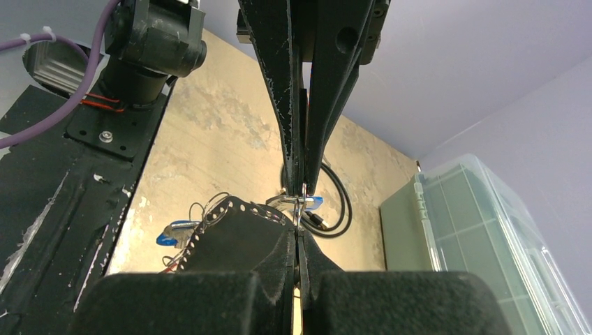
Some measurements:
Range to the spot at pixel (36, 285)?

9.6 in

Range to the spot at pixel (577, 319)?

16.4 in

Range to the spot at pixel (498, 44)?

26.2 in

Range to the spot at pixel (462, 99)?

30.9 in

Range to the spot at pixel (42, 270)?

9.9 in

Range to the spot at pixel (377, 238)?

23.2 in

